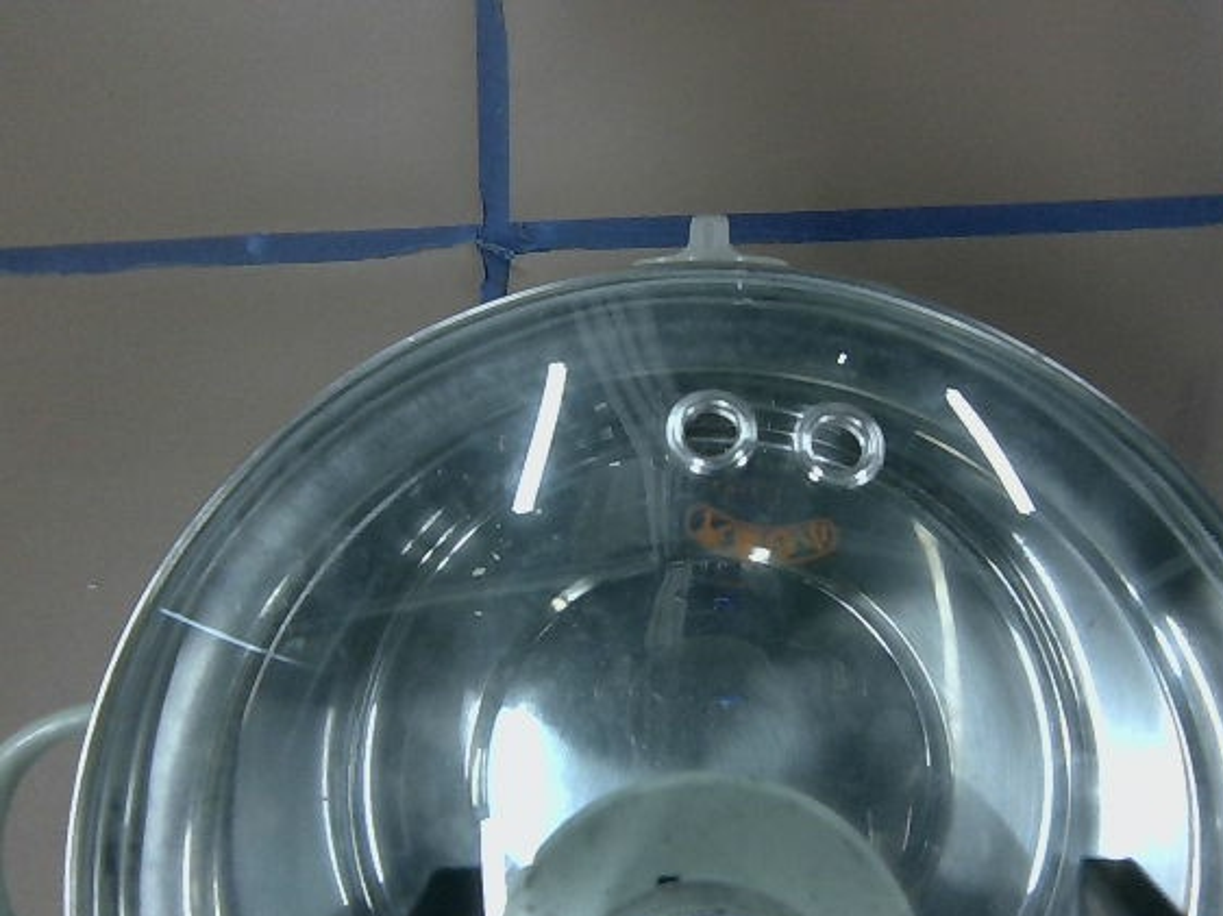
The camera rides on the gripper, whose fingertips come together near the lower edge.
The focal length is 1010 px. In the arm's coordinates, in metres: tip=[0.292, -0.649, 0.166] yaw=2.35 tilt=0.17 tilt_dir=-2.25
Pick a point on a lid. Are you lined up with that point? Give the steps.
Lid: at (1052, 619)
Where the gripper would land: (775, 886)
Gap right in the picture: about 0.072 m
Gap up in the picture: about 0.039 m
Picture right, in the arm's axes = (cos(yaw), sin(yaw)) = (cos(2.35), sin(2.35)) = (-0.703, 0.711)
Picture up, in the arm's axes = (-sin(yaw), cos(yaw)) = (-0.711, -0.703)
Move = gap right * picture right + gap up * picture up = 0.072 * (-0.703, 0.711) + 0.039 * (-0.711, -0.703) = (-0.078, 0.024) m
New position = tip + move = (0.292, -0.649) + (-0.078, 0.024) = (0.214, -0.625) m
Length of the move = sqrt((-0.078)^2 + 0.024^2) = 0.082 m
Lined up (within 0.02 m)? 0.082 >= 0.02, so no
